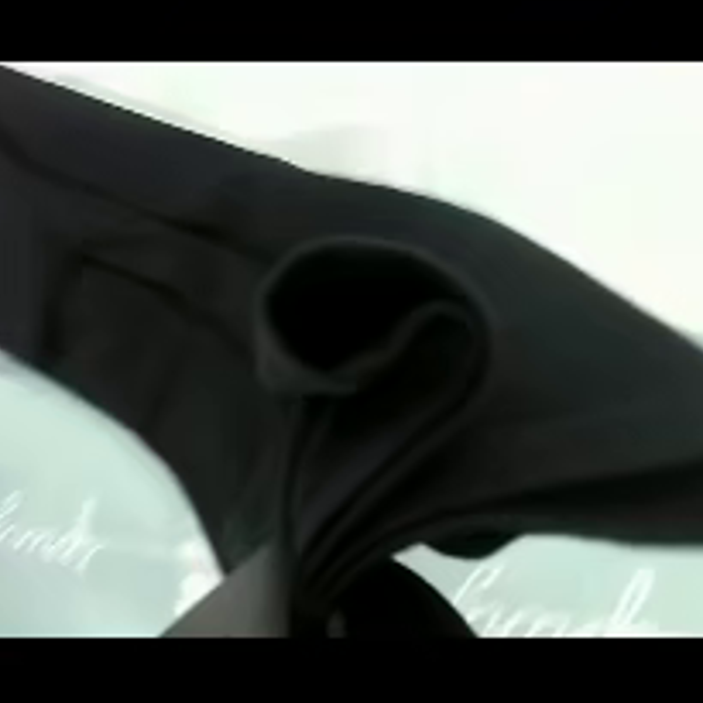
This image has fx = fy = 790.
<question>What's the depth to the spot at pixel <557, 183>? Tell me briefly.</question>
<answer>367 mm.</answer>
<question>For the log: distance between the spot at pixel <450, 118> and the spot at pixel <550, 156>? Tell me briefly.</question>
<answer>Just about 53 mm.</answer>
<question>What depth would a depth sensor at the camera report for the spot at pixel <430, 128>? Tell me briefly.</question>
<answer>394 mm from the camera.</answer>
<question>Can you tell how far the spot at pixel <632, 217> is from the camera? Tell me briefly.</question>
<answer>Roughly 354 mm from the viewpoint.</answer>
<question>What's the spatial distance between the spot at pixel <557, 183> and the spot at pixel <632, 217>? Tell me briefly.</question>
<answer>Around 37 mm.</answer>
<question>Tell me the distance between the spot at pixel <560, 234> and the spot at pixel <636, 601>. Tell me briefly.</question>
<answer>It comes to 166 mm.</answer>
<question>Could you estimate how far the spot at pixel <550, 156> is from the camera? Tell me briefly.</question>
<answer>Looks like 368 mm.</answer>
